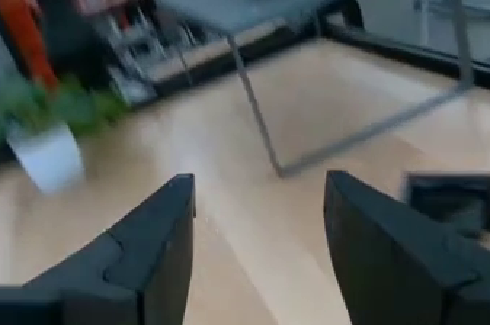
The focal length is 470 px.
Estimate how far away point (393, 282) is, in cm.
7.3
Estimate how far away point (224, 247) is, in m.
0.386
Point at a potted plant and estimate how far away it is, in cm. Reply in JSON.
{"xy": [35, 116], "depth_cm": 54.9}
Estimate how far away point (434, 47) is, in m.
0.556
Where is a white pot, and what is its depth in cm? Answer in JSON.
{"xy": [48, 153], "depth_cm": 55.2}
